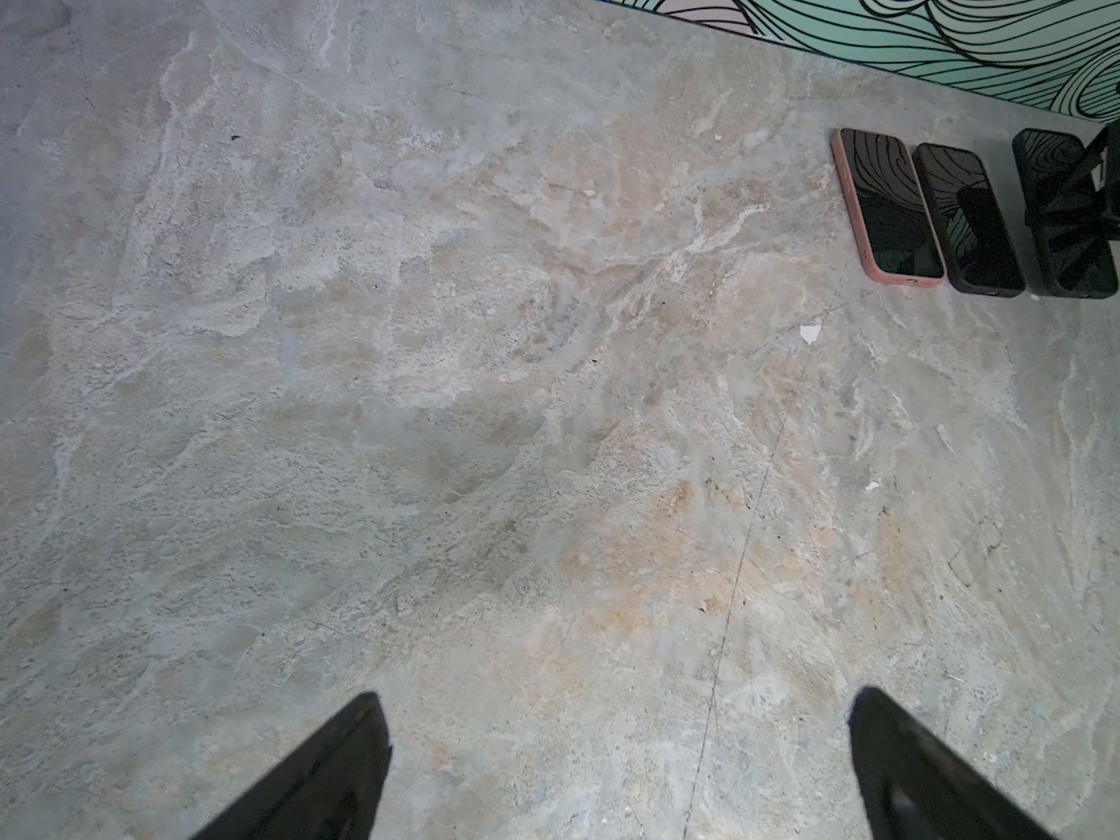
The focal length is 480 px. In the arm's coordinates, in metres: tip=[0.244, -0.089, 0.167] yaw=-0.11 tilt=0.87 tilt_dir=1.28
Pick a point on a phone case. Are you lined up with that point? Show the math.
Phone case: pixel (874, 270)
Spot straight below the gripper: (546, 673)
Gap right in the picture ≈ 0.250 m
Gap up in the picture ≈ 0.270 m
Picture right, in the arm's axes = (cos(yaw), sin(yaw)) = (cos(-0.11), sin(-0.11)) = (0.994, -0.110)
Picture up, in the arm's axes = (-sin(yaw), cos(yaw)) = (0.110, 0.994)
Move = gap right × picture right + gap up × picture up = 0.250 × (0.994, -0.110) + 0.270 × (0.110, 0.994) = (0.278, 0.241) m
Target = tip + move = (0.244, -0.089) + (0.278, 0.241) = (0.522, 0.152) m
Distance to move = √(0.278² + 0.241²) = 0.368 m
Lined up (within 0.02 m)? 0.368 ≥ 0.02, so no
